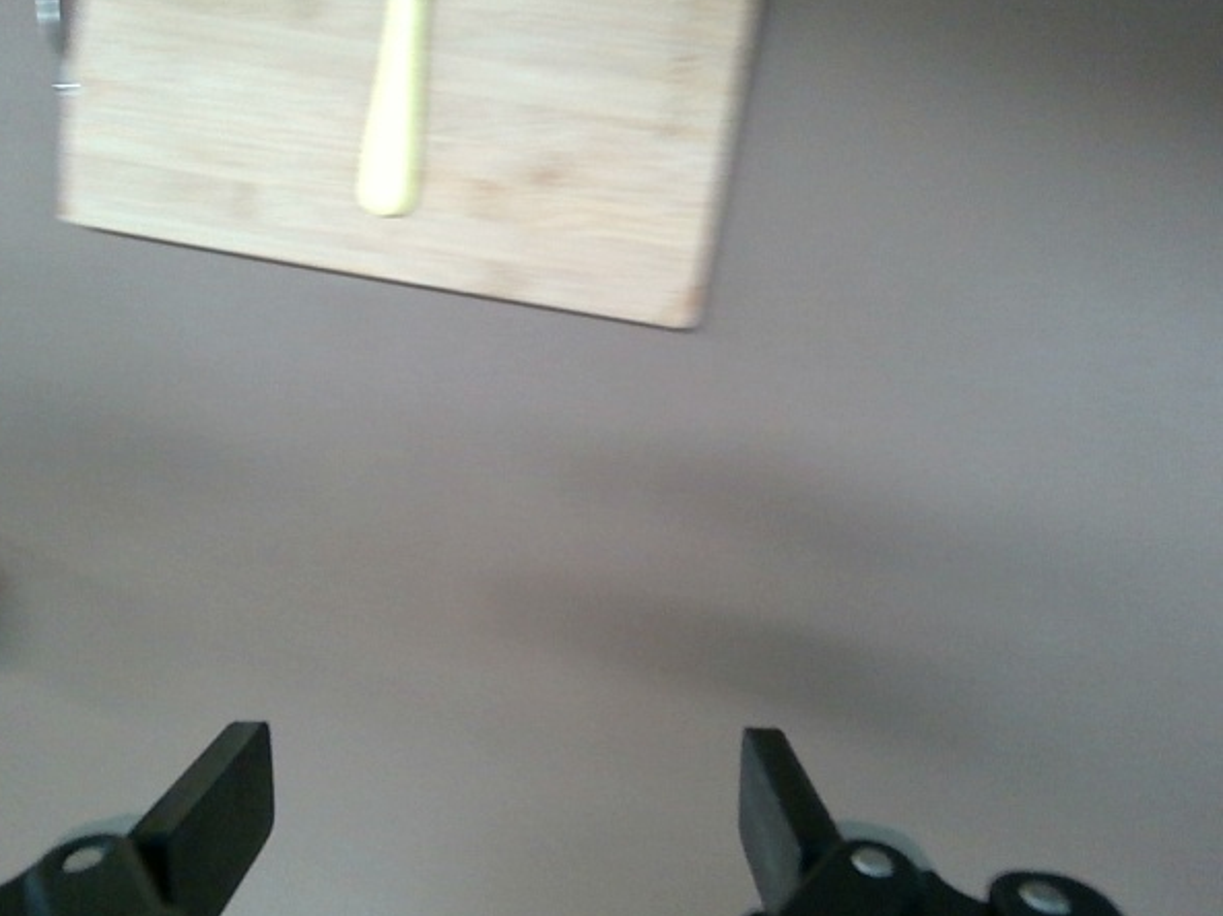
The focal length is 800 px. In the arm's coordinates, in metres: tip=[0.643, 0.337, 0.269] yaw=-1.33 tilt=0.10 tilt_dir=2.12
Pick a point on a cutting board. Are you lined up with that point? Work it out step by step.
Cutting board: pixel (588, 73)
Going straight down, the gripper lands at: (591, 491)
Gap right in the image ≈ 0.001 m
Gap up in the image ≈ 0.206 m
Image right, in the arm's axes = (cos(yaw), sin(yaw)) = (cos(-1.33), sin(-1.33)) = (0.238, -0.971)
Image up, in the arm's axes = (-sin(yaw), cos(yaw)) = (0.971, 0.238)
Move = gap right · image right + gap up · image up = 0.001 · (0.238, -0.971) + 0.206 · (0.971, 0.238) = (0.200, 0.048) m
New position = tip + move = (0.643, 0.337) + (0.200, 0.048) = (0.843, 0.385) m
Distance to move = √(0.200² + 0.048²) = 0.206 m
Lined up (within 0.02 m)? 0.206 ≥ 0.02, so no
